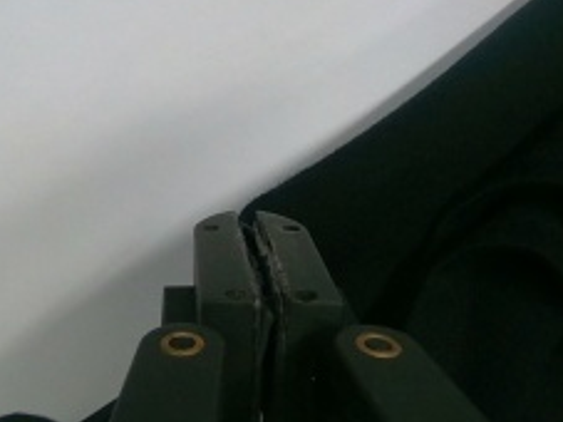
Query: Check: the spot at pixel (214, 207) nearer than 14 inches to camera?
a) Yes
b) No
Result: a) Yes
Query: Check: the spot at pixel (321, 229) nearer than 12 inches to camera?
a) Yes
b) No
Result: a) Yes
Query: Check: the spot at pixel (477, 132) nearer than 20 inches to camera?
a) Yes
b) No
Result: a) Yes
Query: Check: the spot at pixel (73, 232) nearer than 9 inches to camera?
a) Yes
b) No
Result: a) Yes
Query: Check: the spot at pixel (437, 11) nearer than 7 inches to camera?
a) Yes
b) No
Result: b) No
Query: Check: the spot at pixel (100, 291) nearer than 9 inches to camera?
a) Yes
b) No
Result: a) Yes
